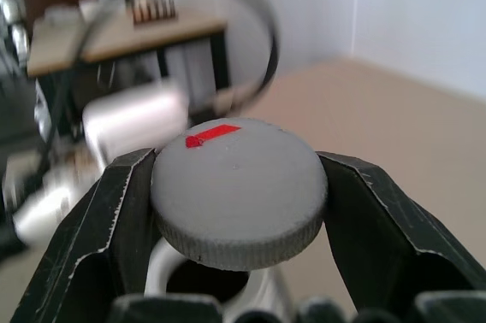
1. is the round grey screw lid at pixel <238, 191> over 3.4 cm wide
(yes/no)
Yes.
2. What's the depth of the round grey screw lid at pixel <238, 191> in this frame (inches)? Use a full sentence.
The distance between the lens and the round grey screw lid at pixel <238, 191> is 3.4 in.
